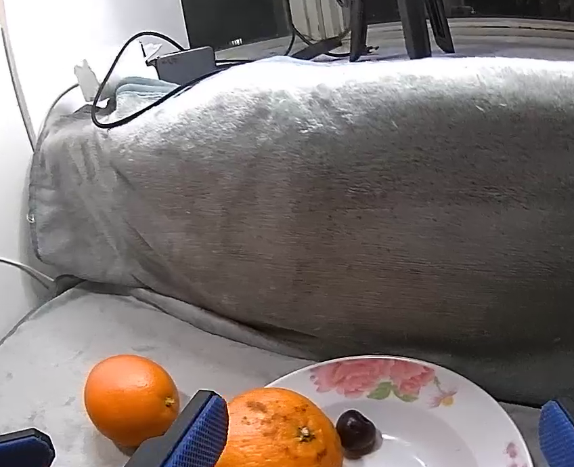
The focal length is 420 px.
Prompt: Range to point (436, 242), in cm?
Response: Close to 19.0 centimeters.

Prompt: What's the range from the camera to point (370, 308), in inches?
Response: I'd estimate 9.2 inches.

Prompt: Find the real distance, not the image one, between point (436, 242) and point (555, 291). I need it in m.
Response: My estimate is 0.064 meters.

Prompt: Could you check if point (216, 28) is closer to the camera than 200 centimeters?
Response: yes

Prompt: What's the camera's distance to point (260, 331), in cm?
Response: That's 34.3 centimeters.

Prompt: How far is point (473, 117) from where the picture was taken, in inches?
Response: The camera is 6.2 inches from point (473, 117).

